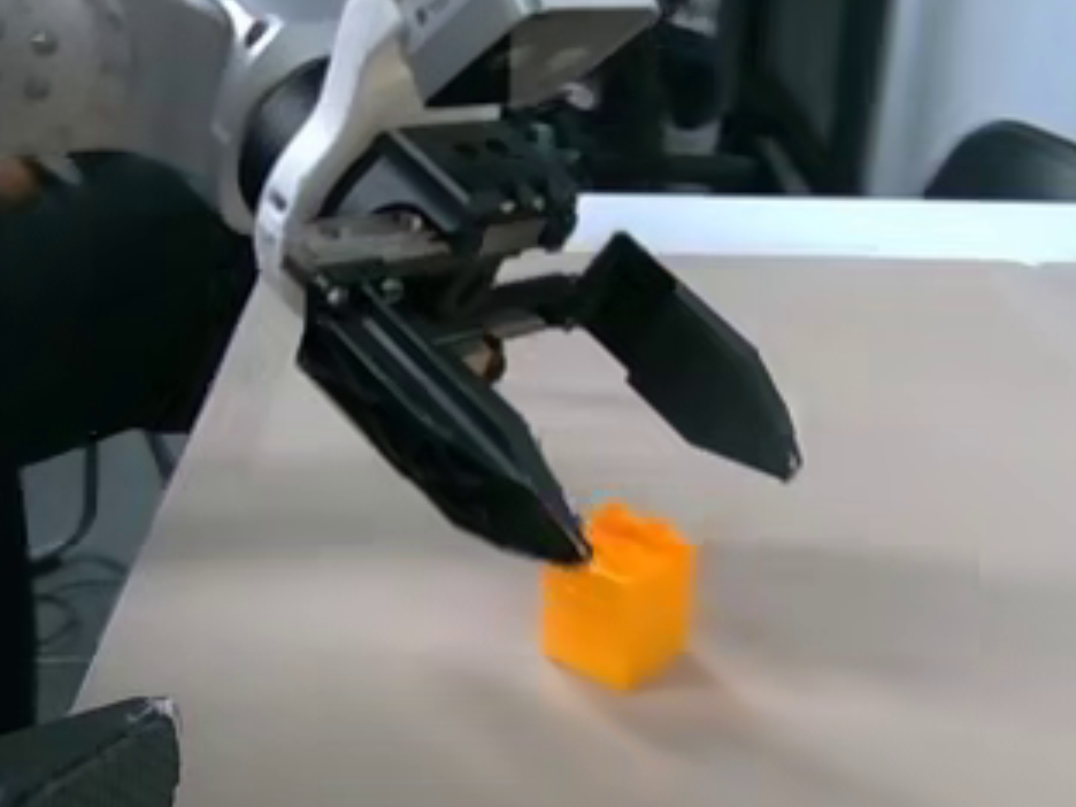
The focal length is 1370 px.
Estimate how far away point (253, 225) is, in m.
0.314
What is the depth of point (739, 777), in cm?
33.7
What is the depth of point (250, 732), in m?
0.349
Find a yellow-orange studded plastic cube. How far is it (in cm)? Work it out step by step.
Location: (619, 615)
Endpoints: (592, 677), (649, 518)
Apparent span = √((649 - 592)² + (677 - 518)²) = 169 px
Physical span ≈ 4.5 cm
Depth = focal length · physical span / apparent span = 1370 · 4.5 / 169 = 36.5 cm
